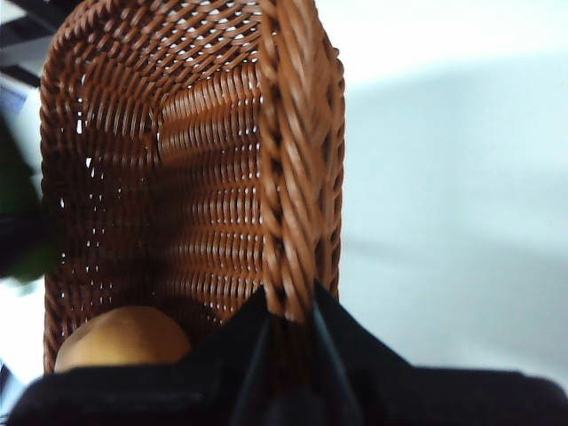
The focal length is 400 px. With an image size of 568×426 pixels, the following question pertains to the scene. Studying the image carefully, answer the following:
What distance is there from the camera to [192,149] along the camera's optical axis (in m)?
0.235

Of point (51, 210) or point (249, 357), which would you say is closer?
point (249, 357)

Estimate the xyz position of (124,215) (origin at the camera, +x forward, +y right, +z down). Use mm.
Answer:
(250, -104, 2)

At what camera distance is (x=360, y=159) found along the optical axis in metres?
0.348

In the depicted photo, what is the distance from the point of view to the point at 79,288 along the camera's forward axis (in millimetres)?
230

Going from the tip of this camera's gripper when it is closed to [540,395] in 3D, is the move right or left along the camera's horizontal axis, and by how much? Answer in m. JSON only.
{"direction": "right", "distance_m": 0.034}

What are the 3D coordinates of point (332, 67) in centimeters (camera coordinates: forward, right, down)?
(13.6, 1.4, -4.9)

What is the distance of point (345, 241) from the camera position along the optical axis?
0.331 meters

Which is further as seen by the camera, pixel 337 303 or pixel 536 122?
pixel 536 122

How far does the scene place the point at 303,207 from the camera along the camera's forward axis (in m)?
0.107

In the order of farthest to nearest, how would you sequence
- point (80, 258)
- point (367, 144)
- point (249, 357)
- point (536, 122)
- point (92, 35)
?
point (367, 144)
point (536, 122)
point (80, 258)
point (92, 35)
point (249, 357)

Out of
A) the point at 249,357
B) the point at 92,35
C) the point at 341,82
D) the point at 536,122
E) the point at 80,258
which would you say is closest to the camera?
the point at 249,357

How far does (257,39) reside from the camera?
0.202 metres

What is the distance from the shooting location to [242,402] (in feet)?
0.246

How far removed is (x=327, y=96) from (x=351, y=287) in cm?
20.9

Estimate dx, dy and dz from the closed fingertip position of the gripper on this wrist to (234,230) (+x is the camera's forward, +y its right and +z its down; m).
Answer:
(0.074, -0.029, -0.016)

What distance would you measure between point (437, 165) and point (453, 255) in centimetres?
7.2

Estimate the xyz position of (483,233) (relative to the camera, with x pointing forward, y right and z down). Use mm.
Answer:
(277, 132, 15)

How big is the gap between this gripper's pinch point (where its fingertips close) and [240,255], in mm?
75

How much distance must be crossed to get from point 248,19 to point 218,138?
62 millimetres

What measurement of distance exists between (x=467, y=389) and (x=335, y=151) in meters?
0.101

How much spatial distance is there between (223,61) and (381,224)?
0.572ft

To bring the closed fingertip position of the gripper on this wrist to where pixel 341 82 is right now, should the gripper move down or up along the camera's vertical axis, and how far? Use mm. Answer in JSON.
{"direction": "up", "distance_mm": 75}

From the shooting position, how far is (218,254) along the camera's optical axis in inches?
8.42

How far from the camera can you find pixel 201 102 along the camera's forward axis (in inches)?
9.13

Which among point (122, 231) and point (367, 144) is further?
point (367, 144)
